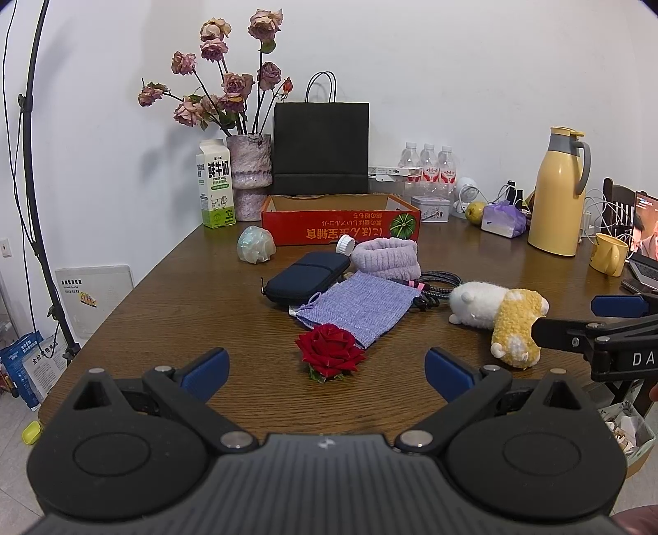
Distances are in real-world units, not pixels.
- Give me the direct distance from the point at <143, 324> to the point at <105, 436>. Reply in plain English.
- Approximately 340 mm.
- camera to the point at <143, 324> distance pls
Reply in plain English.
- Roughly 334 mm.
- Depth check: is the point at <519, 320> in front of the point at <105, 436> from the camera's point of view? Yes or no?
- No.
- How far from the camera would you say the point at <249, 377> is? Reply in plain English.
- That's 263 mm.
- The point at <386, 243> nearer to the lens than the point at <140, 469>? Yes or no?
- No.
